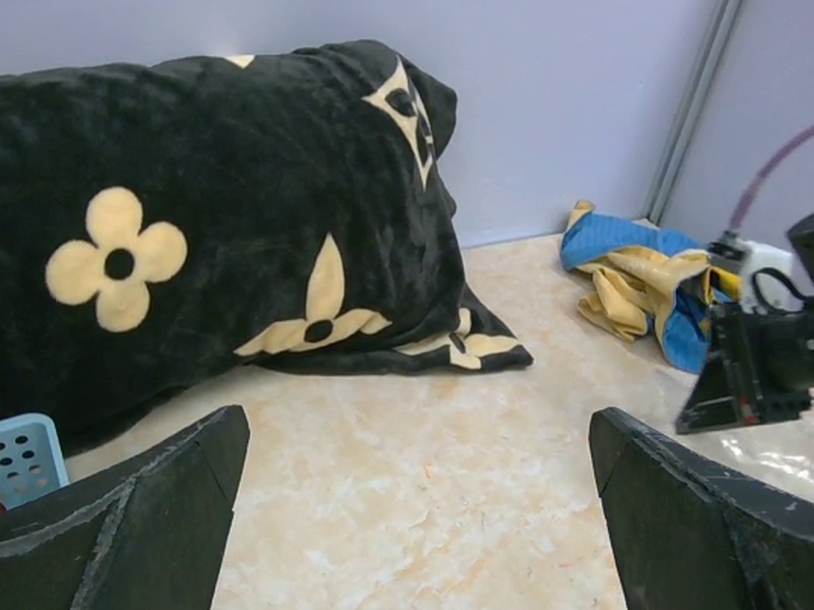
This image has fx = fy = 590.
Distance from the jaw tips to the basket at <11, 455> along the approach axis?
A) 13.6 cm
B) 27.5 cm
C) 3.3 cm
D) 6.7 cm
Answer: A
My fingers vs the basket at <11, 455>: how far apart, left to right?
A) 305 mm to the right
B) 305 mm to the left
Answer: B
